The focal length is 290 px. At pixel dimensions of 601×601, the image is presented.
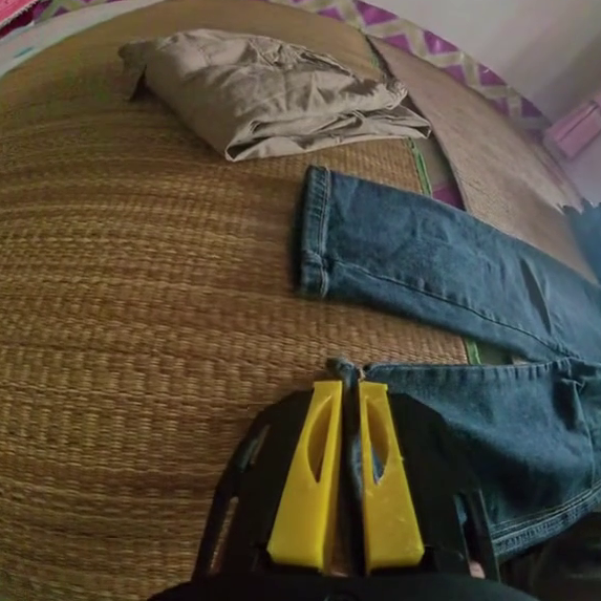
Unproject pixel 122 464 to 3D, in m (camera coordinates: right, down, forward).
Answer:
(-0.115, 0.091, 0.148)

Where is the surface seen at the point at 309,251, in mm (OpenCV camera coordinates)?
(7, -42, 257)

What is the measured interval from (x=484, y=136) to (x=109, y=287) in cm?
108.3

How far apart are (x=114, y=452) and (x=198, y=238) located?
0.559 ft

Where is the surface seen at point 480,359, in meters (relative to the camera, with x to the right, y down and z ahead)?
(0.188, 0.054, 0.268)

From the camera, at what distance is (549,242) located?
0.553 m

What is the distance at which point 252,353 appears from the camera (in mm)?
207

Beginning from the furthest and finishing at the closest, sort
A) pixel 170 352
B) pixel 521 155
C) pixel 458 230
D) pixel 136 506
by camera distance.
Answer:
pixel 521 155 → pixel 458 230 → pixel 170 352 → pixel 136 506

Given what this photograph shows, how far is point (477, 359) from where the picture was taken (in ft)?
0.870

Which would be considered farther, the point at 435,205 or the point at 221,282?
the point at 435,205

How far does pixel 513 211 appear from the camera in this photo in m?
0.535

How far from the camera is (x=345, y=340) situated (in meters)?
0.232

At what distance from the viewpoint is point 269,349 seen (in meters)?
0.212

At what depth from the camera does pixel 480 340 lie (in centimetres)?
27.8

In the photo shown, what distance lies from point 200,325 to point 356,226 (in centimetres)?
17.7

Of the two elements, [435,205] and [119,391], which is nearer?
[119,391]

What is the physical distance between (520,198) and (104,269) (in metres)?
0.842

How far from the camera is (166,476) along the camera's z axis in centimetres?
15.1

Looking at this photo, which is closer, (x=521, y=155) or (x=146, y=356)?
(x=146, y=356)

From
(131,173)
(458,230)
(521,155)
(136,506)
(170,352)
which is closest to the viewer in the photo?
(136,506)

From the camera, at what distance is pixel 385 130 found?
418mm

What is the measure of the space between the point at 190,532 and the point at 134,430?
71 millimetres

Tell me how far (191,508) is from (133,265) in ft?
0.581
